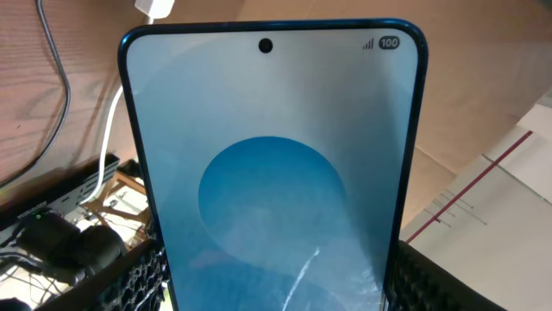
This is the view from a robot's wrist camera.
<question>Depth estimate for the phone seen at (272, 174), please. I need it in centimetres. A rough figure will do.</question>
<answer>approximately 8 cm</answer>
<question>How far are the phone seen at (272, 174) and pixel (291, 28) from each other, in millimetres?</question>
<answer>approximately 40 mm</answer>
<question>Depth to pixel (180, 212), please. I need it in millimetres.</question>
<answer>approximately 88 mm</answer>
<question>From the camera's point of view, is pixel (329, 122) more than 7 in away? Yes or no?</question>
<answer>no</answer>
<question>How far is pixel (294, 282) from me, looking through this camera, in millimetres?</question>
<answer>approximately 95 mm</answer>
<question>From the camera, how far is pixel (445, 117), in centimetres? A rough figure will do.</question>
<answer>approximately 75 cm</answer>
